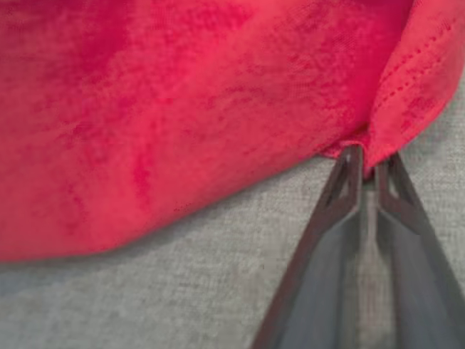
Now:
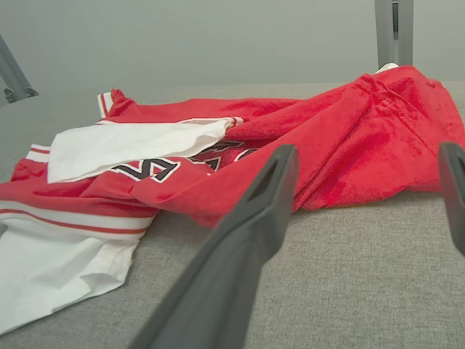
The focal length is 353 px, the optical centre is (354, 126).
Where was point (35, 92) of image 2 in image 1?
out of view
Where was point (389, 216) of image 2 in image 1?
hidden
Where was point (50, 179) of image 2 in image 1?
out of view
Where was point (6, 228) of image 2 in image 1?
out of view
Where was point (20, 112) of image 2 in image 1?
out of view
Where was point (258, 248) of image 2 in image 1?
on the gripper
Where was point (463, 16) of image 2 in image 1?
out of view
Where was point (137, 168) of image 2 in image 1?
out of view
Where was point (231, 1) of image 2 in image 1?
out of view
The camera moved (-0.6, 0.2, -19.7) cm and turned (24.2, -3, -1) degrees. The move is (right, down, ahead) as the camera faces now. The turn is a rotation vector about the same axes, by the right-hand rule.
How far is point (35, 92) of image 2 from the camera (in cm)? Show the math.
Same point in image 1: out of view, so can't triangulate
Estimated depth ≈ 95.0 cm
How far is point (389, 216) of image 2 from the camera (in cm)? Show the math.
Same point in image 1: hidden, so can't triangulate
Estimated depth ≈ 26.3 cm
